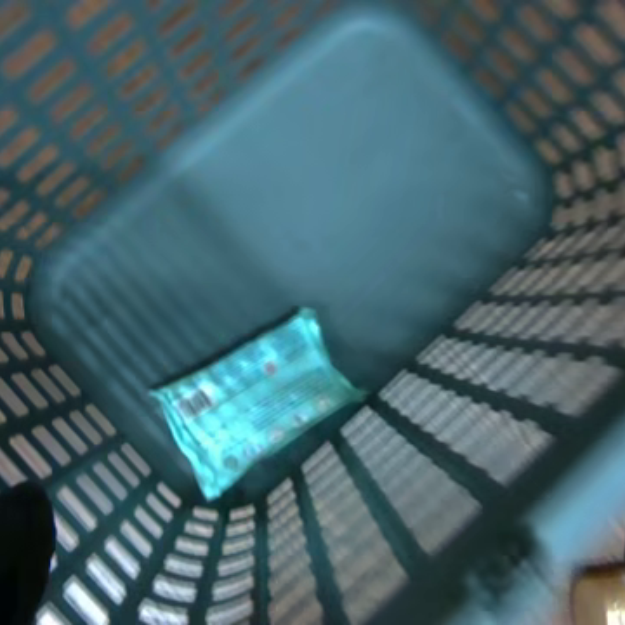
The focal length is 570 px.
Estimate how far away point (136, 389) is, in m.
0.40
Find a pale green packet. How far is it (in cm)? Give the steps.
Location: (250, 400)
Edges: (179, 446), (330, 364)
Size in pixels = sqrt((330 - 179)^2 + (446 - 364)^2) = 172 px
True size: about 11.8 cm
Distance = focal length * true size / size in pixels = 570 * 11.8 / 172 = 39.1 cm
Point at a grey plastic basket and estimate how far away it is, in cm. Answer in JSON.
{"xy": [540, 183], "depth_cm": 42.2}
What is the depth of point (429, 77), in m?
0.43
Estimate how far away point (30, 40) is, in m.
0.24
